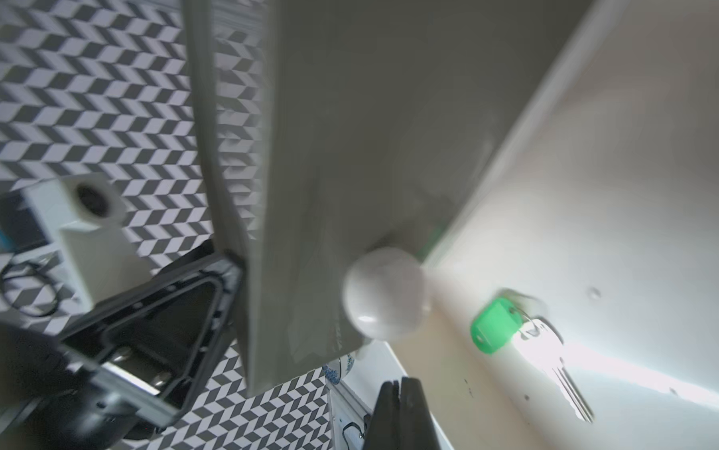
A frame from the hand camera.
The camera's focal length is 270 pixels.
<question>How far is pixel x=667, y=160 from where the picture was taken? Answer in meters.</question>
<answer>About 0.130 m from the camera.</answer>
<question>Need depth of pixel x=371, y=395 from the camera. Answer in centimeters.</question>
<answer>Around 44.2 cm.</answer>
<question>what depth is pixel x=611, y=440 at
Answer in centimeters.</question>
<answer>Depth: 16.2 cm.</answer>
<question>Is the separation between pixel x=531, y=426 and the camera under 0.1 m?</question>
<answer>no</answer>
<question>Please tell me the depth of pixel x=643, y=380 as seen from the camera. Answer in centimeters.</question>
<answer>Roughly 14.5 cm.</answer>
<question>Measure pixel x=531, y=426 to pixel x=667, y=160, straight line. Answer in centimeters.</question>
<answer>Close to 19.9 cm.</answer>
